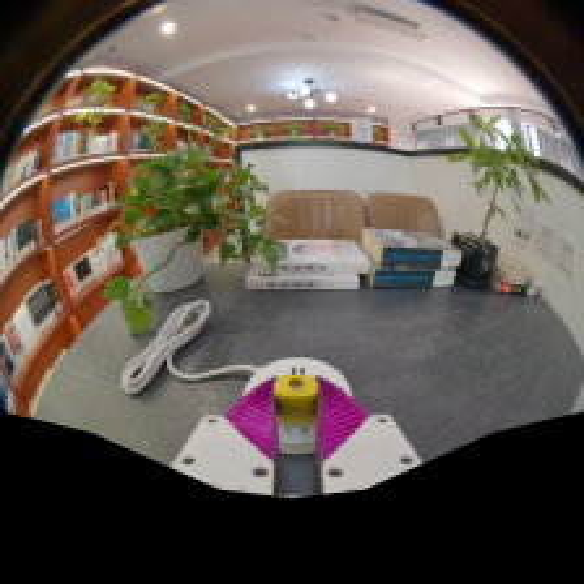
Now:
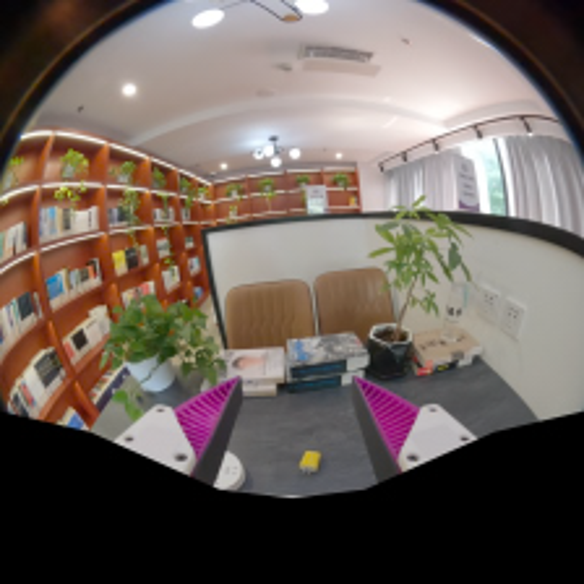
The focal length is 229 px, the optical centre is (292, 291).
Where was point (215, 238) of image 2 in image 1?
[249, 155]
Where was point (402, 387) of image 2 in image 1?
[490, 298]
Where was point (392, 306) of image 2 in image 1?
hidden
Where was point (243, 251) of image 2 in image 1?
[280, 171]
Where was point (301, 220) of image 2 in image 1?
[345, 147]
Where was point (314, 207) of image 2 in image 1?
[358, 138]
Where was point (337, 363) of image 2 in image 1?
[433, 253]
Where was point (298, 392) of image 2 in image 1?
[384, 288]
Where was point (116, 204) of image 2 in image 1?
[138, 132]
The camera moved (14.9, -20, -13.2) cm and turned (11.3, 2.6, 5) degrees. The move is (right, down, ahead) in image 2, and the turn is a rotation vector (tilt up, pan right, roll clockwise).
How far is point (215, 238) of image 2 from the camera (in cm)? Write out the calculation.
Same point in image 1: (249, 155)
Lens distortion: too large to triangulate
Depth by eye ≈ 152.9 cm
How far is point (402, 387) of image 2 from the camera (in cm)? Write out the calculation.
Same point in image 1: (490, 298)
Lens distortion: too large to triangulate
Depth by eye ≈ 50.9 cm
